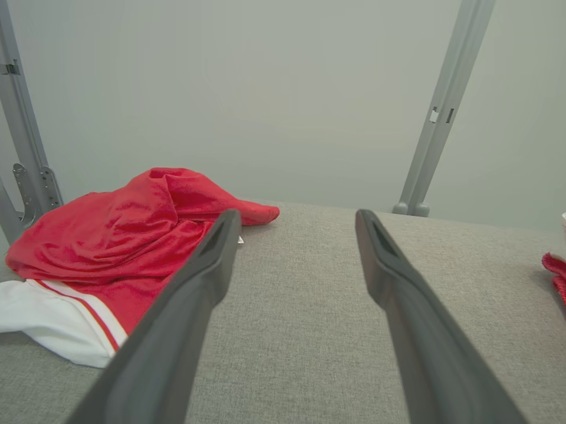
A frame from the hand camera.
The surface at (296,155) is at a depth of 74 cm.
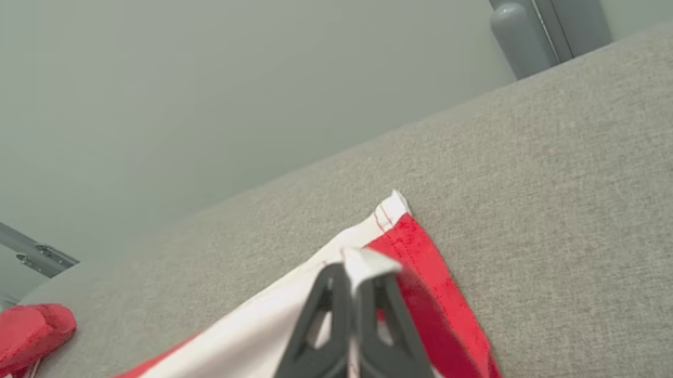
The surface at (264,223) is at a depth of 38 cm.
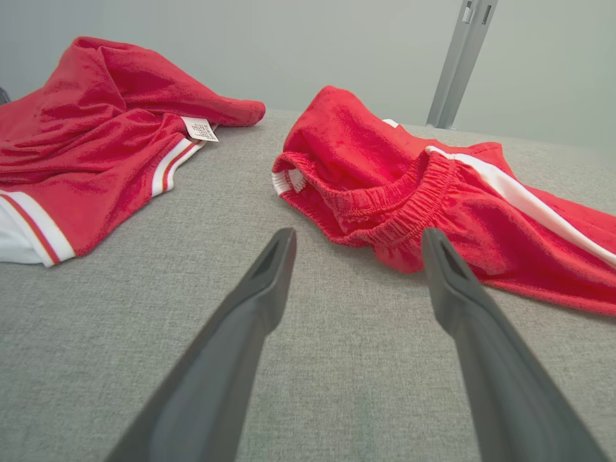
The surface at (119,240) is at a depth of 23 cm.
